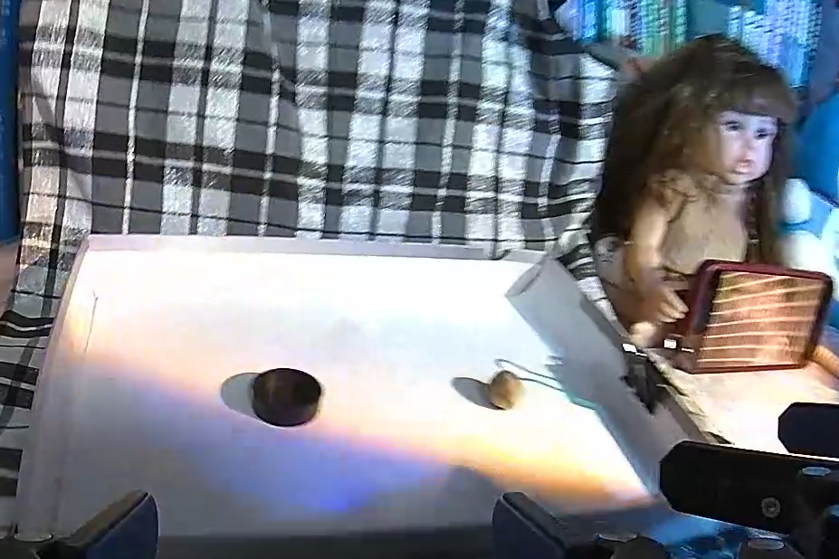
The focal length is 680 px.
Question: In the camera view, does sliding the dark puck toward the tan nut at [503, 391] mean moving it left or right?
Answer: Right.

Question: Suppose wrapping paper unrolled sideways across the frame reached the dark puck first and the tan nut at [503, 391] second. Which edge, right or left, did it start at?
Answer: Left.

